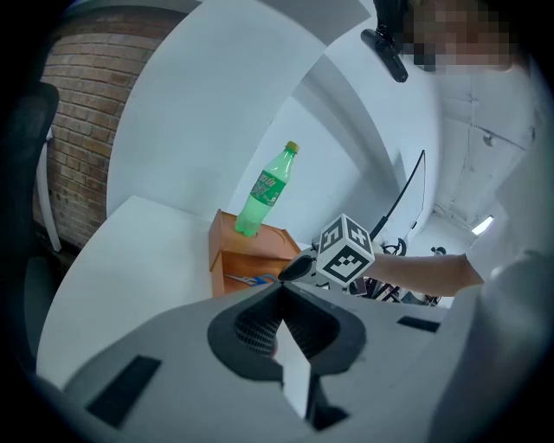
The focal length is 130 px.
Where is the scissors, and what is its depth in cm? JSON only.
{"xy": [251, 280], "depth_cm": 27.6}
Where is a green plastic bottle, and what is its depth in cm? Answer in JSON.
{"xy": [268, 188], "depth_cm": 26.5}
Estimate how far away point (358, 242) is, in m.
0.16
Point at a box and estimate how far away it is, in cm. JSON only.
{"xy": [235, 254], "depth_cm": 25.6}
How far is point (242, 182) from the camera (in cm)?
56.9
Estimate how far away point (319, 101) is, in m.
0.47
